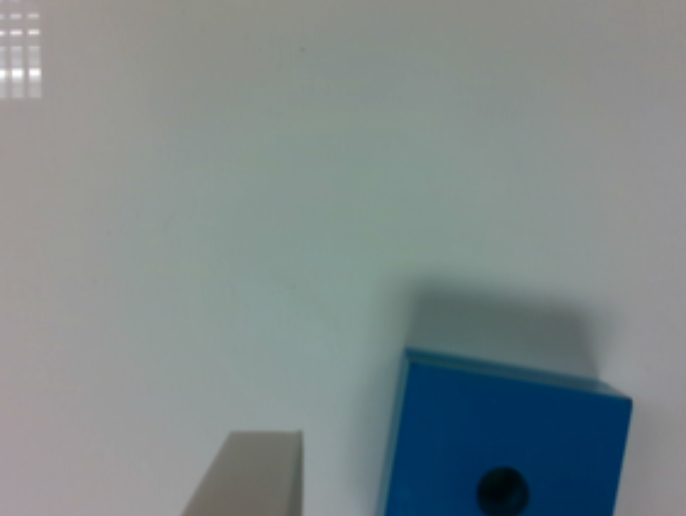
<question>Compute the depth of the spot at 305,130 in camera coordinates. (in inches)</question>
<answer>10.0 inches</answer>
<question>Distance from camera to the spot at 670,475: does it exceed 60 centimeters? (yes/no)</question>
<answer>no</answer>
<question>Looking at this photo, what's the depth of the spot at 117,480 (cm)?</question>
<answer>25.7 centimeters</answer>
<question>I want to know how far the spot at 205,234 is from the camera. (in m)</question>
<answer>0.254 meters</answer>
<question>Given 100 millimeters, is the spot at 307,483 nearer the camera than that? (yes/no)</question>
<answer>no</answer>
